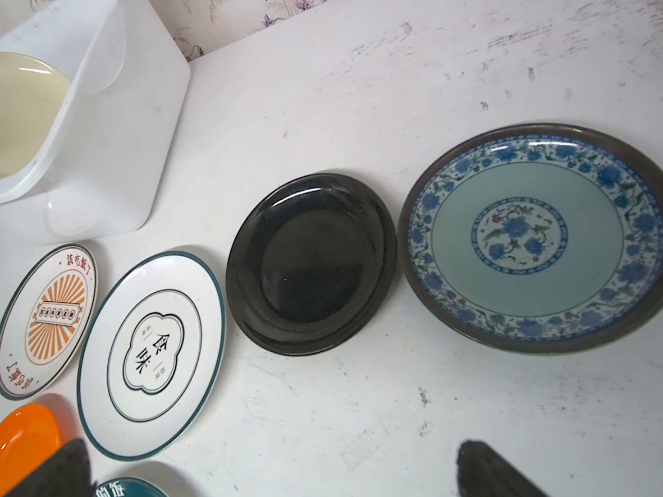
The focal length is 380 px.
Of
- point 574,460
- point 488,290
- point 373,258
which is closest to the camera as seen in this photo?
point 574,460

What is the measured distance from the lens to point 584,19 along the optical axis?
0.331 meters

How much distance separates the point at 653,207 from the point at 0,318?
69.2 centimetres

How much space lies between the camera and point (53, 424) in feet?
1.091

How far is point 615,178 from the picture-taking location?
266 mm

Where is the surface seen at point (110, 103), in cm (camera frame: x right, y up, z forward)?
(-23.1, 14.2, 35.8)

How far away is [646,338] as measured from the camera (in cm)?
23.5

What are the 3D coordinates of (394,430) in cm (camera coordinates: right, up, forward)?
(3.8, -11.0, 25.4)

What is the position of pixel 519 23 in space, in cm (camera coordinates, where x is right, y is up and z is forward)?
(15.5, 18.1, 35.1)

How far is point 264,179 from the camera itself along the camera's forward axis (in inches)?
15.17

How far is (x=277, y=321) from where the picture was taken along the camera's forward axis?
29.8 centimetres

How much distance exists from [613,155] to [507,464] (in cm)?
24.2

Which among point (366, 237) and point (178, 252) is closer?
point (366, 237)

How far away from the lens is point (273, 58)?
46.5cm

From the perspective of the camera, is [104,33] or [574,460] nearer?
[574,460]

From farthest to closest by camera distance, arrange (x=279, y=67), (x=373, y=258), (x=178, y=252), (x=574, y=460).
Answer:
1. (x=279, y=67)
2. (x=178, y=252)
3. (x=373, y=258)
4. (x=574, y=460)

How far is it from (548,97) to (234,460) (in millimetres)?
349

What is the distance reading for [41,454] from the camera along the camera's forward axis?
0.336 meters

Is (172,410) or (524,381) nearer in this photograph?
(524,381)

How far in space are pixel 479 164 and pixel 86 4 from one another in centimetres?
52.6

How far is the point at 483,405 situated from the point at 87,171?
37.9 cm

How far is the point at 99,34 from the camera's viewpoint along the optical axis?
0.345 m

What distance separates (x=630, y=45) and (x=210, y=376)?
390 mm
